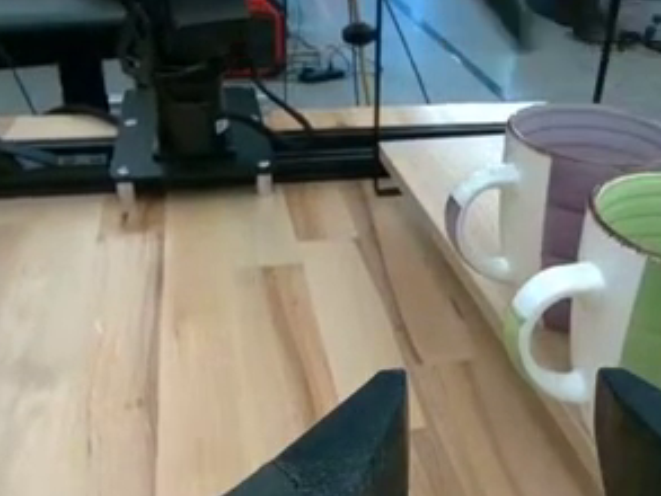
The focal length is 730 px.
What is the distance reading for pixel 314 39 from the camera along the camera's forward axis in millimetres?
3324

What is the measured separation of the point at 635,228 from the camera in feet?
0.912

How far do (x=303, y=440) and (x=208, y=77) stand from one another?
54.2 centimetres

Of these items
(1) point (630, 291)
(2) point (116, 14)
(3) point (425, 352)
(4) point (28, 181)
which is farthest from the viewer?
(2) point (116, 14)

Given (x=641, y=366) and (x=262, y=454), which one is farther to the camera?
(x=262, y=454)

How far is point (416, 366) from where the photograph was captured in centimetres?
42.0

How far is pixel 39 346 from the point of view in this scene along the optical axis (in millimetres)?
445

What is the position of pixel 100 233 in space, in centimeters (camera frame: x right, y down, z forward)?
(-16.4, -1.0, 56.2)

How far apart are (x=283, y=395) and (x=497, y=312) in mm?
125

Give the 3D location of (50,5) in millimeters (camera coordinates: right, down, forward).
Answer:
(-307, -271, 877)

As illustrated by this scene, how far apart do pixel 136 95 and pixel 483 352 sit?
441mm

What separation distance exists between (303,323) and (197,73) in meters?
0.239

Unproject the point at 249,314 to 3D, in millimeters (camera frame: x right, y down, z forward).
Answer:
(-49, 42, 469)

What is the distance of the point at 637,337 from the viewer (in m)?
0.249

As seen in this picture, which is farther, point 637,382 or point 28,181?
point 28,181

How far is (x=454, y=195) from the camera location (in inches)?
13.60

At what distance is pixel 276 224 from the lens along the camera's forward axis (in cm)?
57.3

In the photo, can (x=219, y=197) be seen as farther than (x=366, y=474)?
Yes

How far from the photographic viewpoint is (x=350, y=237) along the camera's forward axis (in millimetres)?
555

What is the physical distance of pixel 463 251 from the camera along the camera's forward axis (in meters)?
0.357

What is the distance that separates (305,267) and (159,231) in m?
0.120

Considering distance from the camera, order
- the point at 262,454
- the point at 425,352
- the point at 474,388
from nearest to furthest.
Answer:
the point at 262,454, the point at 474,388, the point at 425,352

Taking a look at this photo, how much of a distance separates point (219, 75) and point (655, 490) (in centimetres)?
55.7
